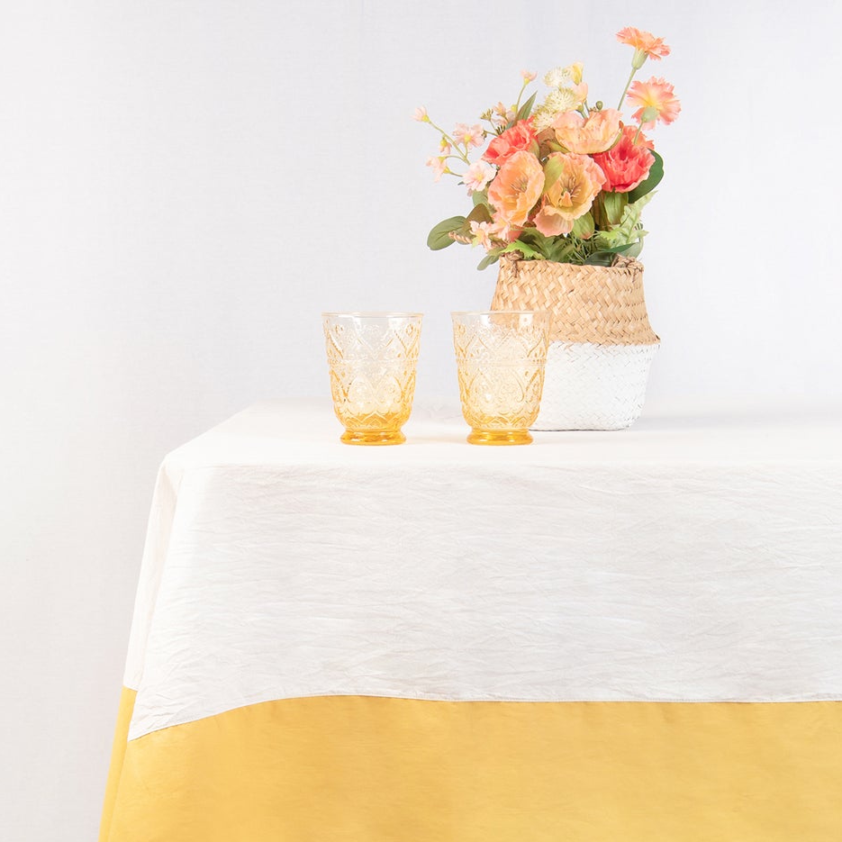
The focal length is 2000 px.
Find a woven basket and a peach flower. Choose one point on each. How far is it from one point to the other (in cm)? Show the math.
Woven basket: pixel (586, 339), depth: about 182.7 cm
Peach flower: pixel (567, 192), depth: about 177.3 cm
Gap in the image plane: about 12.3 cm
Depth gap = 182.7 - 177.3 = 5.4 cm
Distance = sqrt(gap in the image plane^2 + depth gap^2) = sqrt(12.3^2 + 5.4^2) = 13.4 cm
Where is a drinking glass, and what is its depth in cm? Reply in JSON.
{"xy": [500, 372], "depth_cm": 166.6}
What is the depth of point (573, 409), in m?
1.837
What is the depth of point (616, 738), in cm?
158.1
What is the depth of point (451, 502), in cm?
155.5
